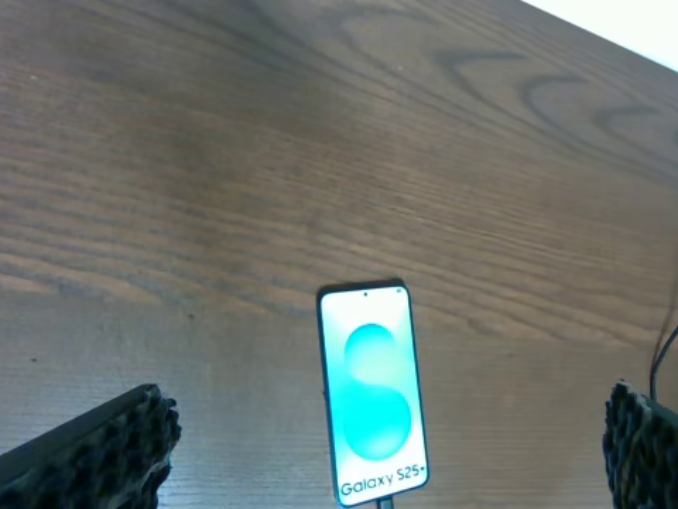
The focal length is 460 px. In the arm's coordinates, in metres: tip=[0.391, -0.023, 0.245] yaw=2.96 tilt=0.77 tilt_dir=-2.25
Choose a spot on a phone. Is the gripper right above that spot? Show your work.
Phone: at (370, 369)
Where the gripper would land: (240, 366)
Gap right in the image ~ 0.094 m
Gap up in the image ~ -0.003 m
Image right, in the arm's axes = (cos(yaw), sin(yaw)) = (cos(2.96), sin(2.96)) = (-0.984, 0.181)
Image up, in the arm's axes = (-sin(yaw), cos(yaw)) = (-0.181, -0.984)
Move = gap right * image right + gap up * image up = 0.094 * (-0.984, 0.181) + (-0.003) * (-0.181, -0.984) = (-0.092, 0.020) m
Goal = tip + move = (0.391, -0.023) + (-0.092, 0.020) = (0.299, -0.003) m
Length of the move = sqrt((-0.092)**2 + 0.020**2) = 0.094 m
Lined up (within 0.02 m)? 0.094 >= 0.02, so no
